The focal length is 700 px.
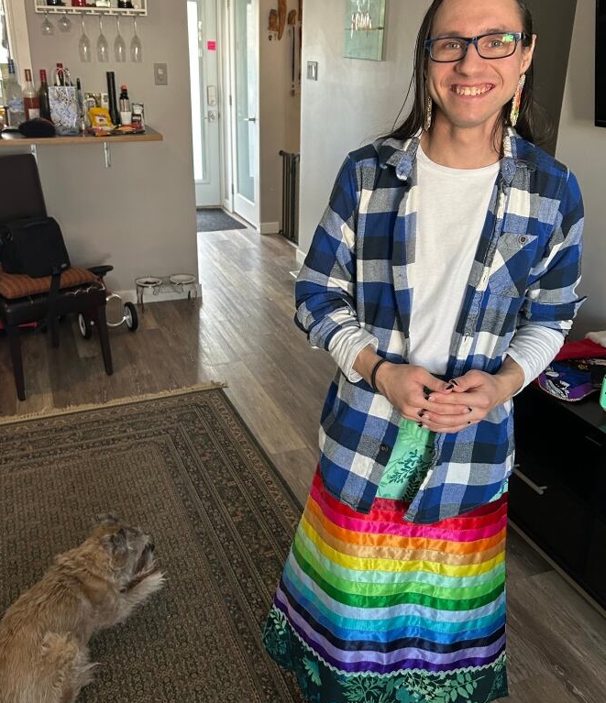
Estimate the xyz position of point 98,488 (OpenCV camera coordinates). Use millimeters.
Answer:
(-747, 502, 2535)

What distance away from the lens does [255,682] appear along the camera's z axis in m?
1.78

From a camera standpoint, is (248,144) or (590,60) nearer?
(590,60)

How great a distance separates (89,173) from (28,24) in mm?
821

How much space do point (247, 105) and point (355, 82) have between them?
243 centimetres

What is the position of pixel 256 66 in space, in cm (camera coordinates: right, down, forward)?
(-38, -231, 567)

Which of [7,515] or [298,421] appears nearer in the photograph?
[7,515]

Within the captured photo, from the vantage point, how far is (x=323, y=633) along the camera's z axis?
1418 mm

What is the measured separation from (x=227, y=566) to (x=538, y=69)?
2481 mm

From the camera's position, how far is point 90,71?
3.90m

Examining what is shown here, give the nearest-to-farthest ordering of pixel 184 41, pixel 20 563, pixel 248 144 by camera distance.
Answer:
pixel 20 563 → pixel 184 41 → pixel 248 144

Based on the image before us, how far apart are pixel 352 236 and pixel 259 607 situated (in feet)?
4.16

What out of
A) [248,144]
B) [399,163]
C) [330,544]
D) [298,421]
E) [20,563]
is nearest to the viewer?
[399,163]

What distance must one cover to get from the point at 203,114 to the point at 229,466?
4867 millimetres

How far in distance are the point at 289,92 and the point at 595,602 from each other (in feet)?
15.8

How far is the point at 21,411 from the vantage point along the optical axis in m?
3.06

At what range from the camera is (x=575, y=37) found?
238 cm

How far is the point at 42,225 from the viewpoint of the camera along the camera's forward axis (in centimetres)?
325

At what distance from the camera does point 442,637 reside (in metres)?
1.40

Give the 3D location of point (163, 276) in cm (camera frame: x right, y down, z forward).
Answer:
(-91, -49, 453)

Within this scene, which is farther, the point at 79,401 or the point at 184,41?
the point at 184,41

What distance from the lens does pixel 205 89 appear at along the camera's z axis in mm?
6561

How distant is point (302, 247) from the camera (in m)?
5.11
